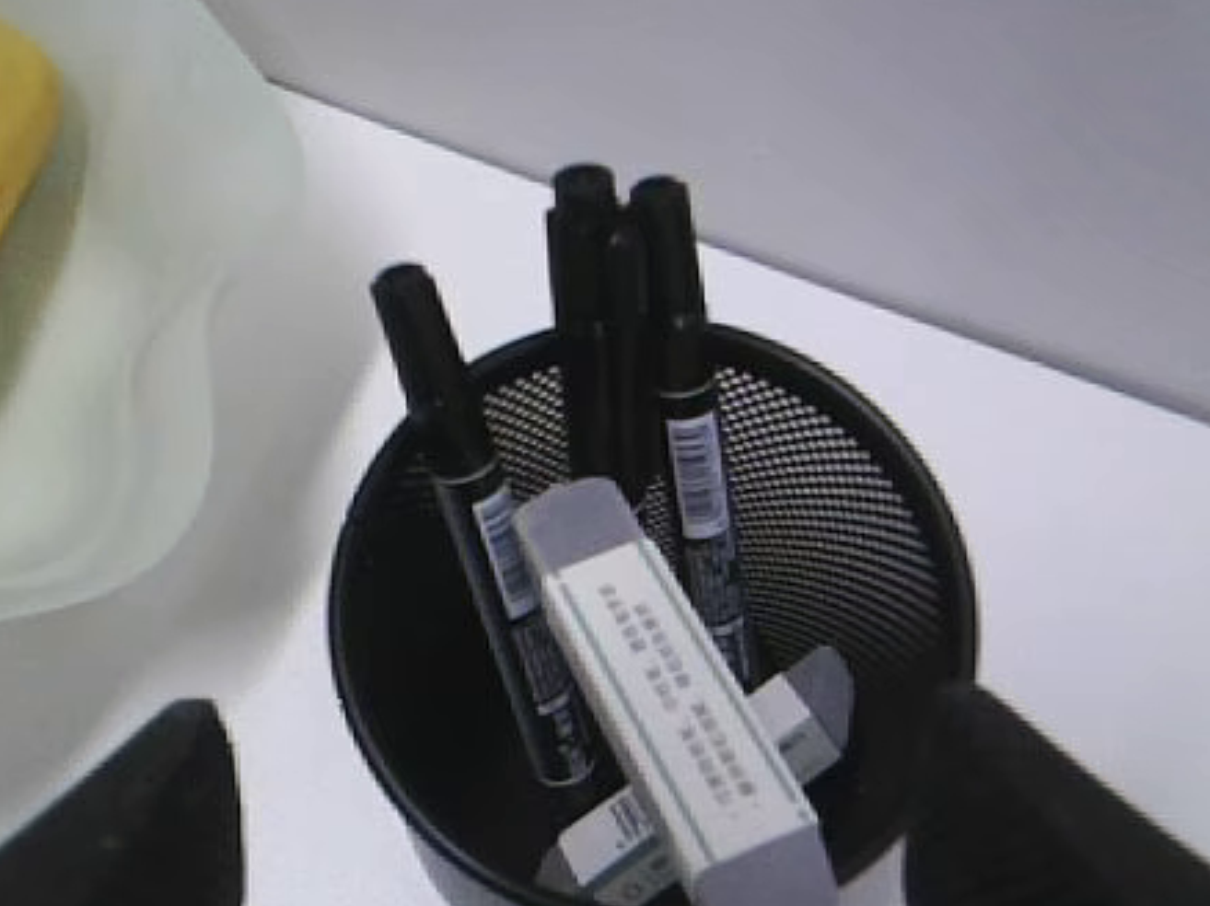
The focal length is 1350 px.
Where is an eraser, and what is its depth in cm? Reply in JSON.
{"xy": [714, 783], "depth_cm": 15.7}
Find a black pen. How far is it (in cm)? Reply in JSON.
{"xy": [473, 493], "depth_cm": 17.7}
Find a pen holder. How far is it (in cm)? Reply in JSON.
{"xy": [855, 562], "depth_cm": 20.1}
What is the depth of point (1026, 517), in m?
0.286
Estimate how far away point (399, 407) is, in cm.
28.2
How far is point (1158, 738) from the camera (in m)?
0.269
